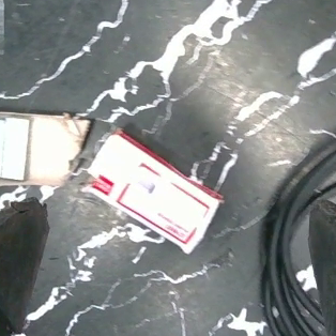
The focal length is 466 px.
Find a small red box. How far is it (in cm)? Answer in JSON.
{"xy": [156, 190], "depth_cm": 23.7}
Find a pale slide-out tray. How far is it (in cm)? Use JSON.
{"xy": [1, 147], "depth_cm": 25.3}
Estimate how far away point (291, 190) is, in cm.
25.9
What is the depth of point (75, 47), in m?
0.254
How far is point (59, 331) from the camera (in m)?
0.271
